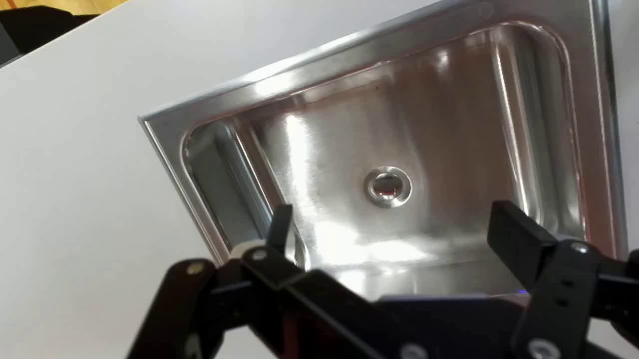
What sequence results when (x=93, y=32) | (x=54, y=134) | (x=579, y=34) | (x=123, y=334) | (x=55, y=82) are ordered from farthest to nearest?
(x=123, y=334), (x=54, y=134), (x=55, y=82), (x=93, y=32), (x=579, y=34)

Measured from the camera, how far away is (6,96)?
48.2 centimetres

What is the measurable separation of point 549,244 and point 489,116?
355mm

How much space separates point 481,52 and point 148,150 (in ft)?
1.375

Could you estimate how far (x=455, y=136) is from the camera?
46.5 cm

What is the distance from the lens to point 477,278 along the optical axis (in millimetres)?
478

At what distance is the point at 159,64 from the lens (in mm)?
409

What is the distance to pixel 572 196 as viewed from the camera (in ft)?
1.232

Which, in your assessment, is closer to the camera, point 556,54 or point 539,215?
point 556,54

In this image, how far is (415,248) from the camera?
54.3 cm

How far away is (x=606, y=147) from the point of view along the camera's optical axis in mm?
332

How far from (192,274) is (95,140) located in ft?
1.510

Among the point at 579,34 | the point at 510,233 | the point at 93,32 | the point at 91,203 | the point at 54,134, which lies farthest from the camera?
the point at 91,203

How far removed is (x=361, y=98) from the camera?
47.4 centimetres

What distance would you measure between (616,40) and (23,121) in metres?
0.676

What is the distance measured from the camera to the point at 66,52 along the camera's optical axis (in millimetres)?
431

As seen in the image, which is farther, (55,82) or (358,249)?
(358,249)

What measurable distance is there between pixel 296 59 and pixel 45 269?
1.931 feet

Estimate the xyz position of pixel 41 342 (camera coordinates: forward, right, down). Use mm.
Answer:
(734, -566, 337)

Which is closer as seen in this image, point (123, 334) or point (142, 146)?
point (142, 146)

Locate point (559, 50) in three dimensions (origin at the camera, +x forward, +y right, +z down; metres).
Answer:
(0.314, 0.204, -0.108)

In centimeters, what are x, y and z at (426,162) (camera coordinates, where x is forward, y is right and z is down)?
(49.2, 13.9, -1.8)

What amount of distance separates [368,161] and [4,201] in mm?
570
